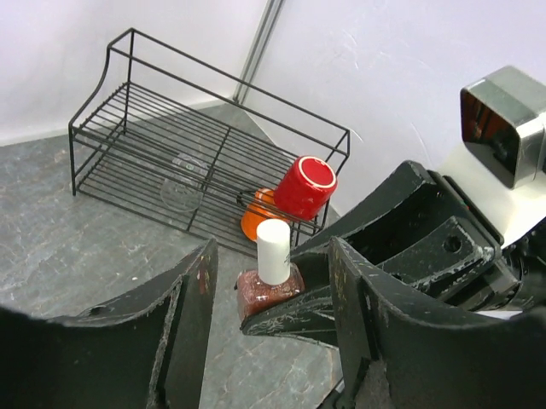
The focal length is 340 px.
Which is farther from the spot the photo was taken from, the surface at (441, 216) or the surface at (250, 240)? the surface at (250, 240)
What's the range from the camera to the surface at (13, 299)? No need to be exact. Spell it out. forty-eight centimetres
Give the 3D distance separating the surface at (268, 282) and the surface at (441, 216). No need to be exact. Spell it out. nine centimetres
